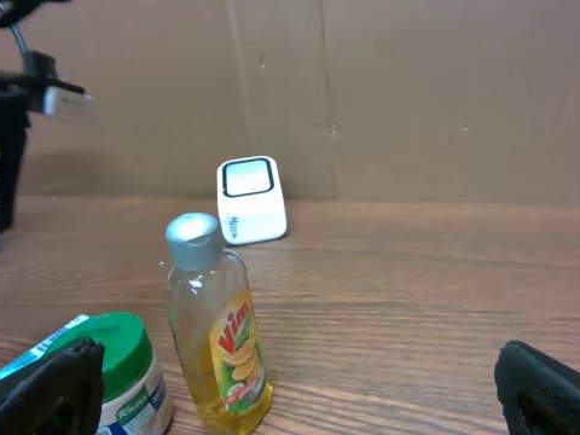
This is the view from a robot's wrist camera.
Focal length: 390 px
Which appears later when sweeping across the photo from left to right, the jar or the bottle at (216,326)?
the bottle

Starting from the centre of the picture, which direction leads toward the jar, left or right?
left

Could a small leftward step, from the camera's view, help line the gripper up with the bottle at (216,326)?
yes

